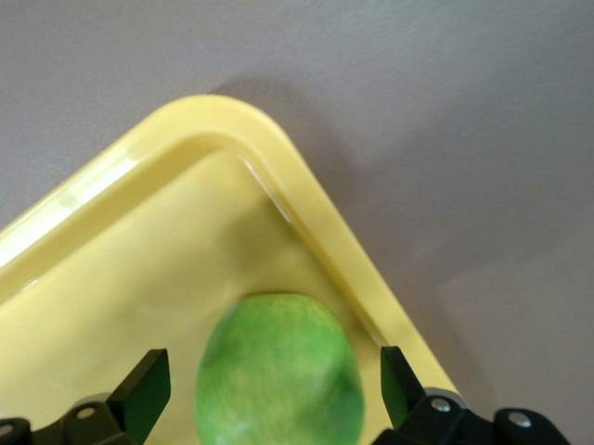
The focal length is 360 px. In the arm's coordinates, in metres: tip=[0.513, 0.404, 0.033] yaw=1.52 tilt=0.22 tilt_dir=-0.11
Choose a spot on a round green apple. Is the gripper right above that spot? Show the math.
Round green apple: at (278, 371)
Going straight down, the gripper lands at: (275, 354)
Gap right in the image ≈ 0.002 m
Gap up in the image ≈ 0.010 m (measured parallel to the ground, though from here the point appears below the landing spot)
Image right, in the arm's axes = (cos(yaw), sin(yaw)) = (cos(1.52), sin(1.52)) = (0.051, 0.999)
Image up, in the arm's axes = (-sin(yaw), cos(yaw)) = (-0.999, 0.051)
Move = gap right × image right + gap up × image up = 0.002 × (0.051, 0.999) + 0.010 × (-0.999, 0.051) = (-0.010, 0.003) m
Goal = tip + move = (0.513, 0.404) + (-0.010, 0.003) = (0.503, 0.407) m
Length of the move = √((-0.010)² + 0.003²) = 0.010 m
Lined up (within 0.02 m)? 0.010 < 0.02, so yes
